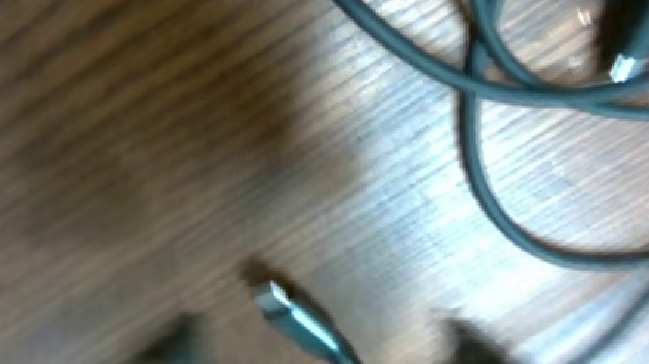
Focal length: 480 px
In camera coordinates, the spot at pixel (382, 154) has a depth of 11.2 cm.
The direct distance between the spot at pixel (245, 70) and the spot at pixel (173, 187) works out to 3.2 cm.
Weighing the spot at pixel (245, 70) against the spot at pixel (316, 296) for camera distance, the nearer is the spot at pixel (245, 70).
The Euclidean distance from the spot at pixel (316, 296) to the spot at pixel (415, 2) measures 7.8 cm.
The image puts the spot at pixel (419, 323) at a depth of 14.2 cm.
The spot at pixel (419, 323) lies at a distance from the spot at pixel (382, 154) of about 5.9 cm.
